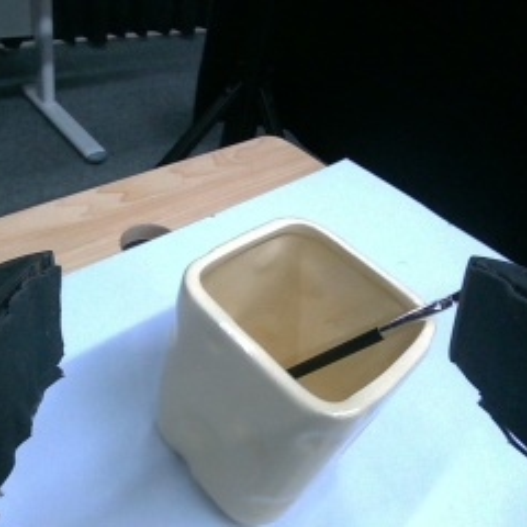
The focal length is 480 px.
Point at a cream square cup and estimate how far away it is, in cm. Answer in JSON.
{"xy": [282, 295], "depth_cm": 24.4}
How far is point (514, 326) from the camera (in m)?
0.079
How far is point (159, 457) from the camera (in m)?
0.240
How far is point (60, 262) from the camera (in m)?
0.351
